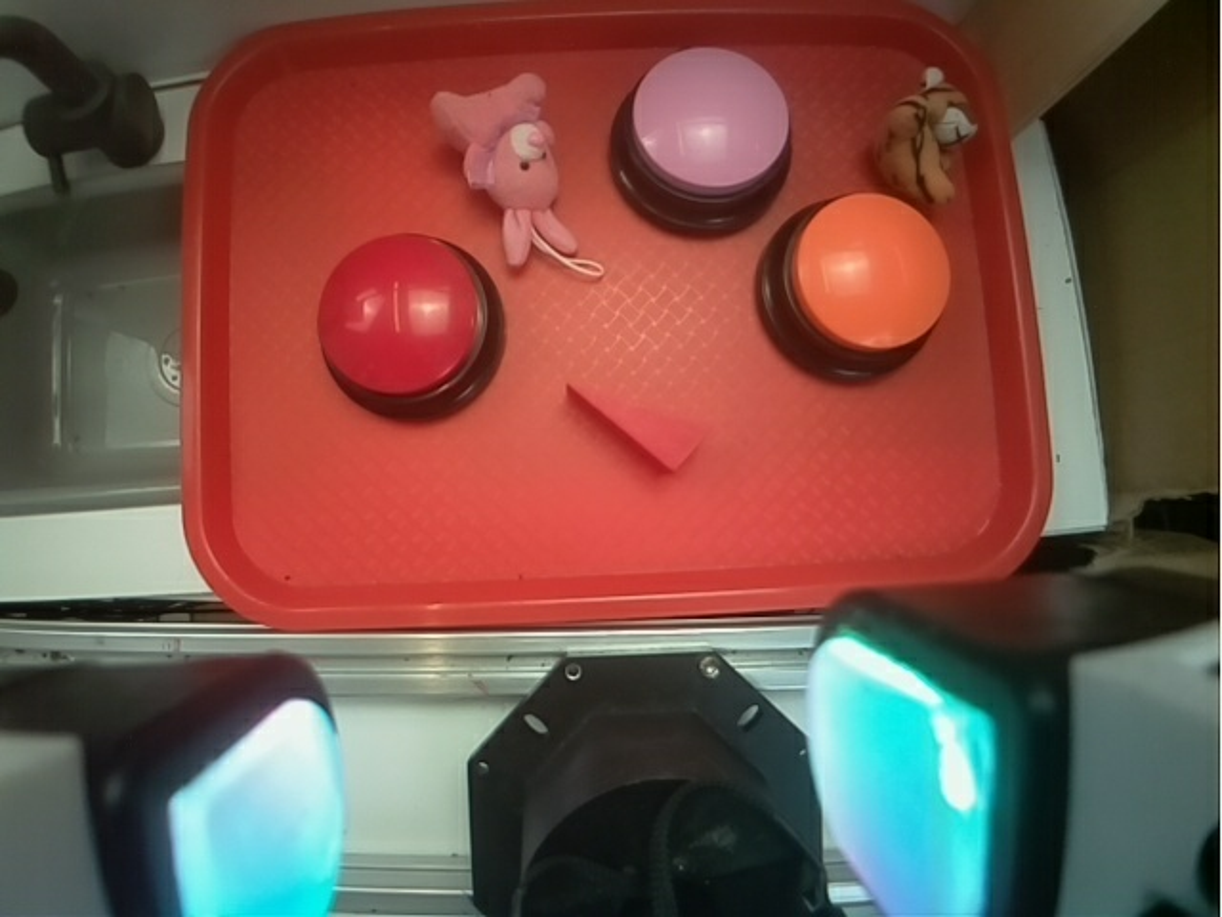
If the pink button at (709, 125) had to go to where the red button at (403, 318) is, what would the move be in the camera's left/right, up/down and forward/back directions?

13.4cm to the left / 8.9cm down / 0.5cm back

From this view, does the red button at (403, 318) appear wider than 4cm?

yes

